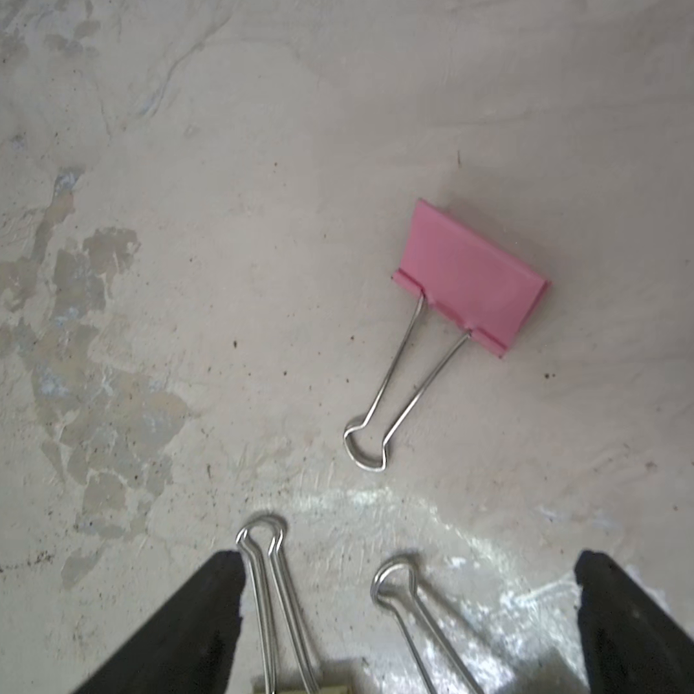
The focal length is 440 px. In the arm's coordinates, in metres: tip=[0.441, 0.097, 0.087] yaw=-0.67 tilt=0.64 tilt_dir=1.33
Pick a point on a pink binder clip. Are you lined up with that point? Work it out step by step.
Pink binder clip: at (462, 276)
Going straight down, the gripper lands at: (470, 500)
Gap right in the image ≈ 0.002 m
Gap up in the image ≈ 0.075 m
Image right, in the arm's axes = (cos(yaw), sin(yaw)) = (cos(-0.67), sin(-0.67)) = (0.784, -0.621)
Image up, in the arm's axes = (-sin(yaw), cos(yaw)) = (0.621, 0.784)
Move = gap right × image right + gap up × image up = 0.002 × (0.784, -0.621) + 0.075 × (0.621, 0.784) = (0.048, 0.058) m
Target = tip + move = (0.441, 0.097) + (0.048, 0.058) = (0.489, 0.155) m
Distance to move = √(0.048² + 0.058²) = 0.075 m
Lined up (within 0.02 m)? 0.075 ≥ 0.02, so no
